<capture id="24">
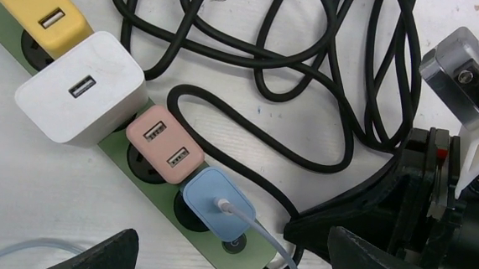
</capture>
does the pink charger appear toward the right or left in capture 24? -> left
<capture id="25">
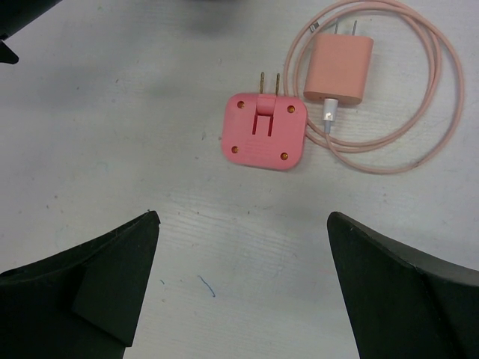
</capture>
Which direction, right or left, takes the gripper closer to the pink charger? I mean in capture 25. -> right
